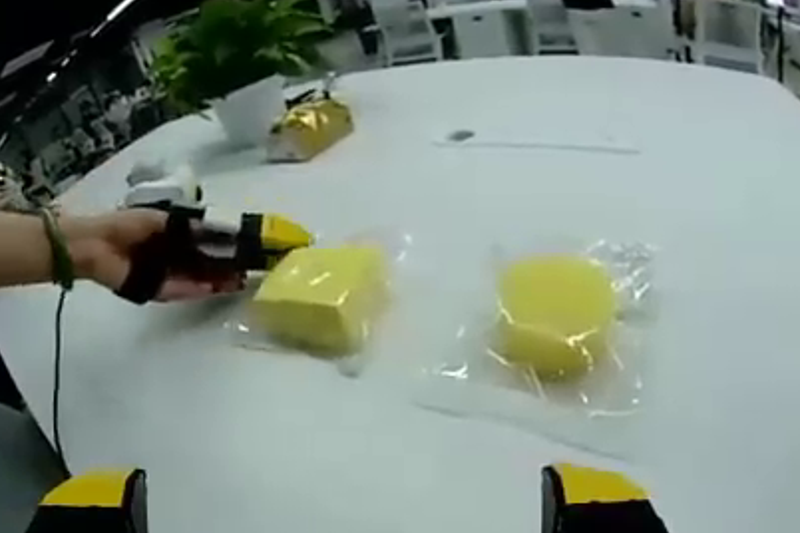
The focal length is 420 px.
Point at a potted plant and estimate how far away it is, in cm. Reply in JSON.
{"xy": [227, 56], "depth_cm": 65.4}
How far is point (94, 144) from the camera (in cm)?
441.4
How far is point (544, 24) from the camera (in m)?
2.292
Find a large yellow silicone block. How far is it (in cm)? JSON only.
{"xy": [321, 301], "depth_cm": 29.1}
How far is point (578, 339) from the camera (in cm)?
20.4
